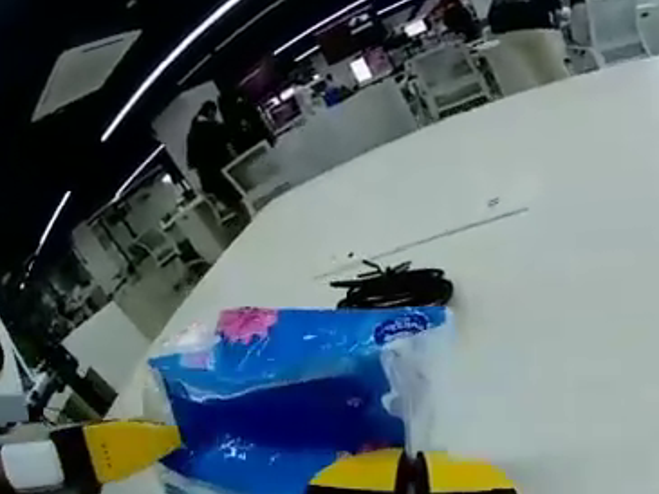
- Which has the larger distance to the camera, pixel x=490, y=413 or pixel x=551, y=74?
- Seen from the camera, of pixel x=490, y=413 and pixel x=551, y=74 the further one is pixel x=551, y=74.
- How far away does pixel x=504, y=422 sit from the point where this was shot? Report lengths in cm. No need to be exact.
- The image puts pixel x=504, y=422 at a depth of 19 centimetres.
- Quick one: depth of pixel x=497, y=395? Report lengths in cm. No need to be exact.
- Seen from the camera, pixel x=497, y=395 lies at a depth of 21 centimetres.
- Of pixel x=396, y=321 and pixel x=479, y=439, is the latter farther from the camera?
- yes
- Give me the direct distance from pixel x=343, y=190 to pixel x=479, y=439. Report lengths in cm. No need to be exact.
- Measured point to point, pixel x=343, y=190 and pixel x=479, y=439 are 69 centimetres apart.
- How far does pixel x=497, y=395 sit from pixel x=396, y=321? Report lengths in cm. No need to be exact.
- Between pixel x=396, y=321 and pixel x=497, y=395, the distance is 12 centimetres.
- How far does the camera sit from pixel x=343, y=190? Report lengths in cm. No need to be exact.
- Seen from the camera, pixel x=343, y=190 lies at a depth of 83 centimetres.
